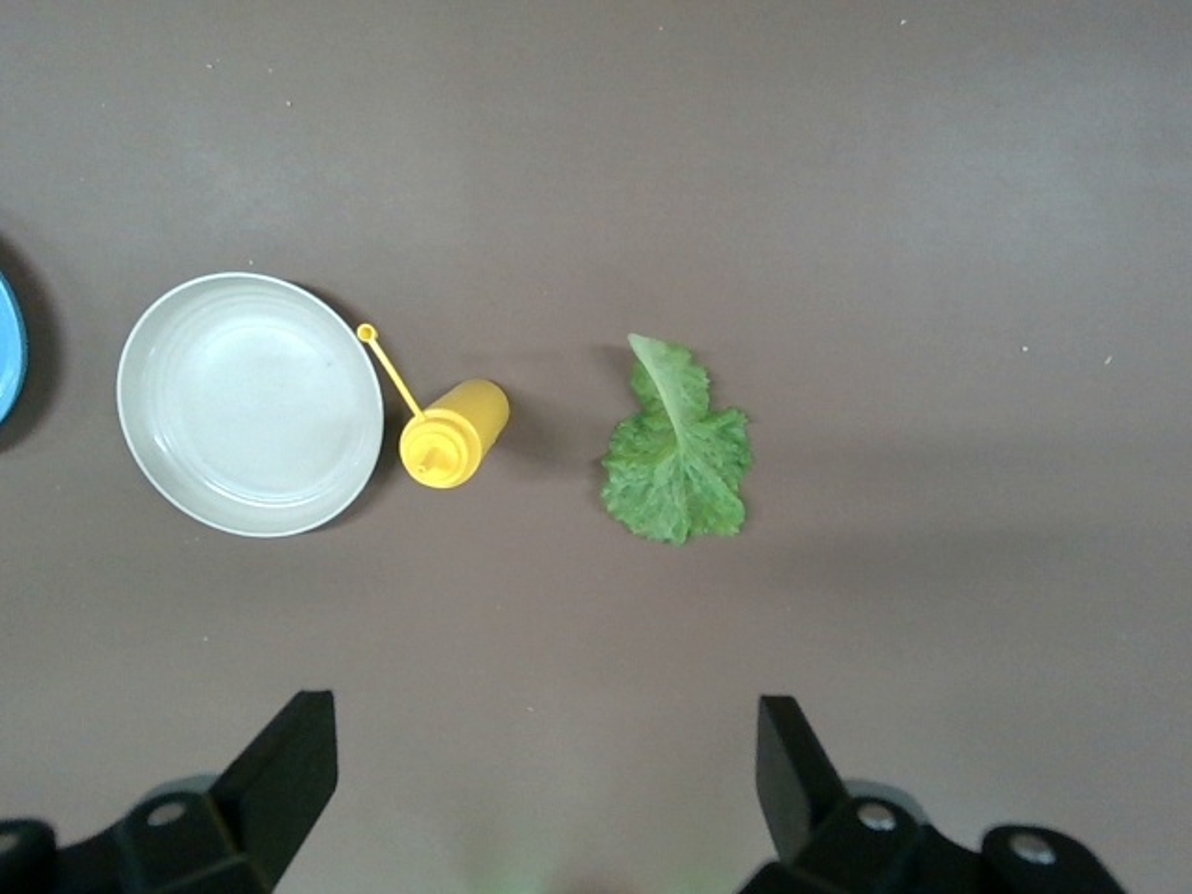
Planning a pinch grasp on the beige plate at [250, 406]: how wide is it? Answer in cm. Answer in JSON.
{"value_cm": 19.7}
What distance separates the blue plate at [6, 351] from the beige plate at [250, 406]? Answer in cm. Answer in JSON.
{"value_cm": 17.9}
